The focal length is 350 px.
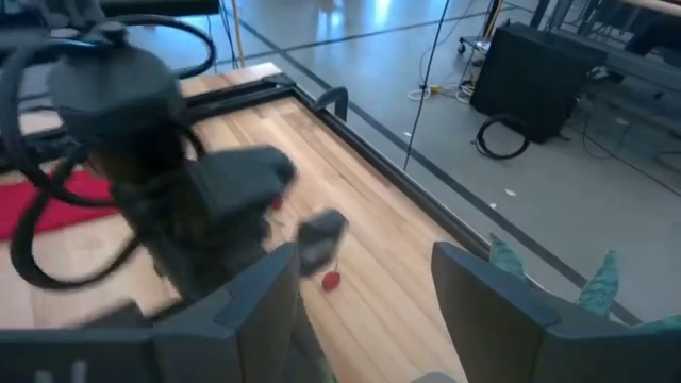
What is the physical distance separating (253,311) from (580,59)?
2454 mm

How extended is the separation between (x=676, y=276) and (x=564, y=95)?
1111 mm

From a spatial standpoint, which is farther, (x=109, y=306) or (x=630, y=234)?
(x=630, y=234)

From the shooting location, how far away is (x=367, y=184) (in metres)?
0.616

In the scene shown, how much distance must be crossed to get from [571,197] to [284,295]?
232.1 cm

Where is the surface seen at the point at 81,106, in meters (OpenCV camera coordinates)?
(-0.129, -0.044, 0.171)

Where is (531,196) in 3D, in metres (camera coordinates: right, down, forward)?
(1.099, 0.015, 1.943)

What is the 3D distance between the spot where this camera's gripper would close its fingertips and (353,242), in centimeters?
41.5

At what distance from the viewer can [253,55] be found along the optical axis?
2.971 metres

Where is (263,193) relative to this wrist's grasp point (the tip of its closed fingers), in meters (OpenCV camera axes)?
(-0.052, -0.019, 0.084)

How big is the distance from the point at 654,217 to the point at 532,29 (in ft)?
4.400

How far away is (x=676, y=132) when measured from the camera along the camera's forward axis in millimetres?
2253

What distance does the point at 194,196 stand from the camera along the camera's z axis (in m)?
0.182

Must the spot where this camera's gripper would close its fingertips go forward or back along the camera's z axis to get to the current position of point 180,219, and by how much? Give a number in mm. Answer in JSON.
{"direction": "forward", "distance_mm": 88}

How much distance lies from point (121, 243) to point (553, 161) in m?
2.420

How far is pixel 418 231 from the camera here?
1.796 ft

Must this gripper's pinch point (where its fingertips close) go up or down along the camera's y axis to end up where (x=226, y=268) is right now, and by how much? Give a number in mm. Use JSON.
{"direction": "down", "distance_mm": 25}

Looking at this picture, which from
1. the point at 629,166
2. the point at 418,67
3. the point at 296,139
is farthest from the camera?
the point at 418,67

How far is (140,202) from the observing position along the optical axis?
20.5cm

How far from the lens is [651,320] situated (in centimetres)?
146.3

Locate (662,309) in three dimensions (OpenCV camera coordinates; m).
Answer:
(1.432, 0.509, 1.505)

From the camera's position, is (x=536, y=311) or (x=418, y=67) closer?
(x=536, y=311)

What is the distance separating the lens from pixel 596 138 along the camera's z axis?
2413 mm

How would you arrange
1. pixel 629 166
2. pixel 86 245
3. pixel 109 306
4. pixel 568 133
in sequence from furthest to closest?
pixel 568 133 > pixel 629 166 > pixel 86 245 > pixel 109 306

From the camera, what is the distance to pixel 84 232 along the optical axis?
1.610 ft

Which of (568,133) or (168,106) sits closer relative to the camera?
(168,106)

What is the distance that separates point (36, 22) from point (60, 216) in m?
0.638
